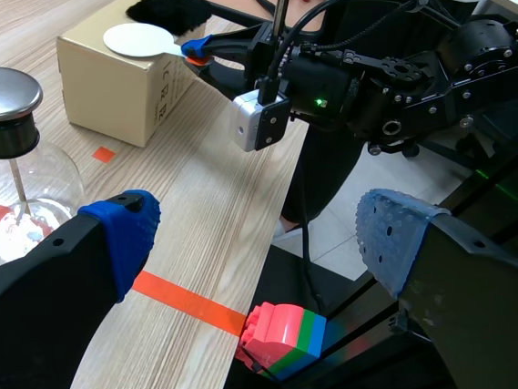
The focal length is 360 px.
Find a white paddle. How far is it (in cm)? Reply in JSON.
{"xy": [138, 40], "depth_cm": 36.4}
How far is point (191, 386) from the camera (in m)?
0.272
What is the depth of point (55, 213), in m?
0.270
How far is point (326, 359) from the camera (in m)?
0.250
